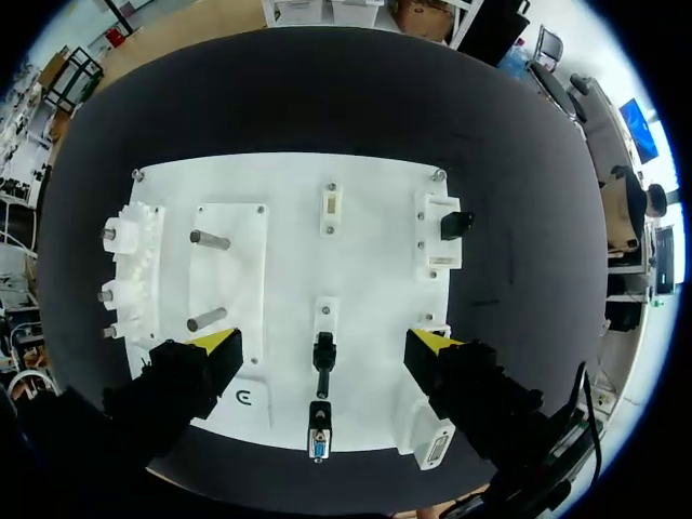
Q: Locate a slim black plug with one point. Answer null if you can't see it.
A: column 322, row 353
Q: Where in the image can you see a black connector? Answer null if you can't see it.
A: column 454, row 224
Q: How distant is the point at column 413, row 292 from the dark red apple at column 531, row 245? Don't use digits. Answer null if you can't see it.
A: null
Q: Tell me the distance from the camera to the point at column 524, row 273. Don't use digits.
A: seventeen centimetres
Q: Find the blue-faced multi-pin plug and give the pixel. Answer null if you can't see it.
A: column 319, row 441
